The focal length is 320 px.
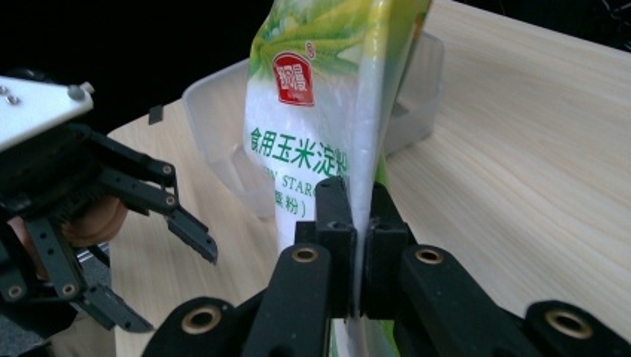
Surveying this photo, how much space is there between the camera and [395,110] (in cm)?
38.4

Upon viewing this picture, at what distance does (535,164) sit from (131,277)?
1.287 ft

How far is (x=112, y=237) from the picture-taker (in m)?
0.249

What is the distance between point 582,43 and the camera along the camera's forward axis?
394 millimetres

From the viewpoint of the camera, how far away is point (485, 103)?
0.361 metres

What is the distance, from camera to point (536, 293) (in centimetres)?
22.4

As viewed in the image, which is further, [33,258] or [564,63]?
[564,63]

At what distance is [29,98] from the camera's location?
150mm

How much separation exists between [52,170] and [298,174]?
0.507ft

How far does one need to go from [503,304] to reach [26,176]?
0.307 meters

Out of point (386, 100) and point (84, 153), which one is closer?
point (386, 100)

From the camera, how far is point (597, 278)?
0.728 feet

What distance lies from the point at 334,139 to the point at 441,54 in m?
0.240

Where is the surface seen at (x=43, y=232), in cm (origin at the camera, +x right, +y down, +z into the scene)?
(-14.9, 3.0, 17.6)

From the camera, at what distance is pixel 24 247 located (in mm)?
182

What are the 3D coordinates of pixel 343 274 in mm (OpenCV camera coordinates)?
(7, 23, 78)

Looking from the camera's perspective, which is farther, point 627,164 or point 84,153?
point 627,164

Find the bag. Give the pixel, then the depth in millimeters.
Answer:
(320,112), 122 millimeters
